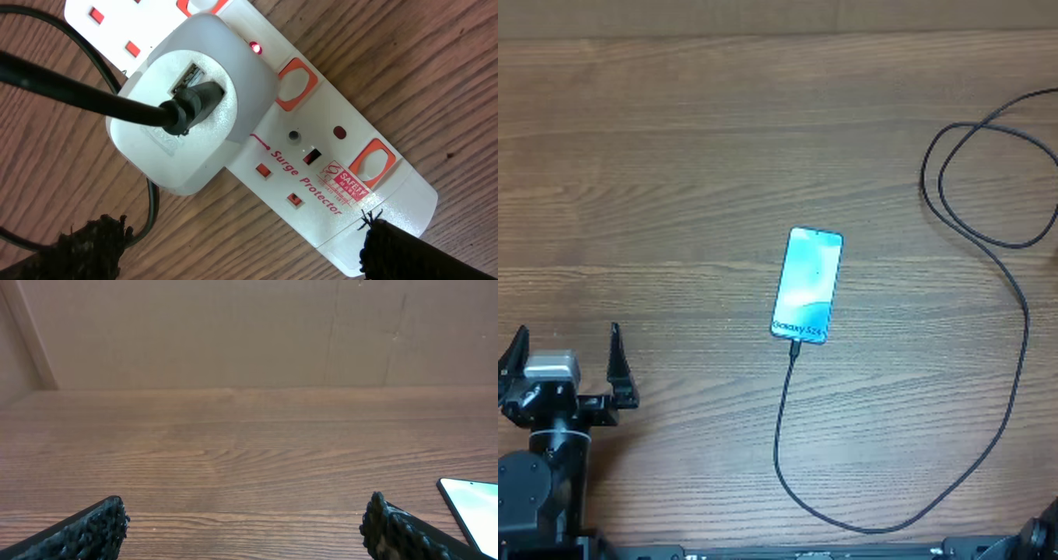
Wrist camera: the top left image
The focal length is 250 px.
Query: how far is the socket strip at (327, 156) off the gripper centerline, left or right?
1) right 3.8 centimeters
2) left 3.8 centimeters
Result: 1) right 3.8 centimeters
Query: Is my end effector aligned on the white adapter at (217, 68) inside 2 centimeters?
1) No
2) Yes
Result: 1) No
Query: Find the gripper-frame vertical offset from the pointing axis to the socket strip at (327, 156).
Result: up 1.4 centimeters
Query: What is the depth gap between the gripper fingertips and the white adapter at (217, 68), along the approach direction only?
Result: 1.3 centimeters
